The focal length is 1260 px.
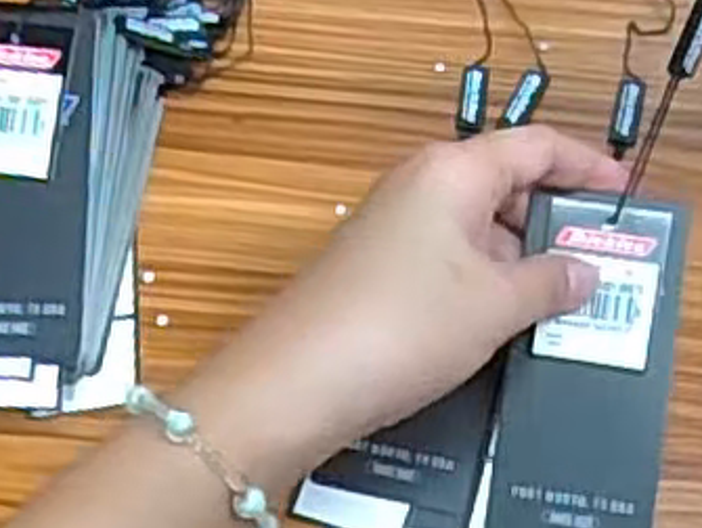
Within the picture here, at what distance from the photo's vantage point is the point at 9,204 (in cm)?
40.2

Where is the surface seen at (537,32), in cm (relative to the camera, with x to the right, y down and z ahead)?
(7.0, -8.7, 47.3)

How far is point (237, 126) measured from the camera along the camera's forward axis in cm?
46.8

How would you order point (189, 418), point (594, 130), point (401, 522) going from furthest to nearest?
point (594, 130)
point (401, 522)
point (189, 418)

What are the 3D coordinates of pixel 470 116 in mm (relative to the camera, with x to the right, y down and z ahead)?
(43, -54, 456)

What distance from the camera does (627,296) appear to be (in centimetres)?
37.9

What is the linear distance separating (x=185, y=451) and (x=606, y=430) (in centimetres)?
13.9

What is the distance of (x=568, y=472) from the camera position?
1.228 feet

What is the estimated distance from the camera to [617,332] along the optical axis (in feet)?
1.242

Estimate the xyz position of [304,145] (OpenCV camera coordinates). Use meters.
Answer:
(-0.017, -0.043, 0.463)

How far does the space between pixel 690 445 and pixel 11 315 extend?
215 millimetres

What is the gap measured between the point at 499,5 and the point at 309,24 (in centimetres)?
7.4

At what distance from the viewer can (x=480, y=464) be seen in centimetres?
38.2

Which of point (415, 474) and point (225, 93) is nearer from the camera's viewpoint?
point (415, 474)

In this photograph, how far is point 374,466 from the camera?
15.33 inches

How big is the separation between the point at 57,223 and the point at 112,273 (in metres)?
0.037

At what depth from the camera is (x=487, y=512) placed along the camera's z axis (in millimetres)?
378

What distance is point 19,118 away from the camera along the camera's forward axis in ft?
1.333

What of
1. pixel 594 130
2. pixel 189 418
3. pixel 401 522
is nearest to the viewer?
pixel 189 418

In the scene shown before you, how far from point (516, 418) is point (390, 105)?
0.142 metres

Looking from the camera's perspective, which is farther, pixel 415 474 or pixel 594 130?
pixel 594 130

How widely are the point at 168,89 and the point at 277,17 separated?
54 millimetres

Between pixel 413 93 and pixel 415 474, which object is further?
pixel 413 93
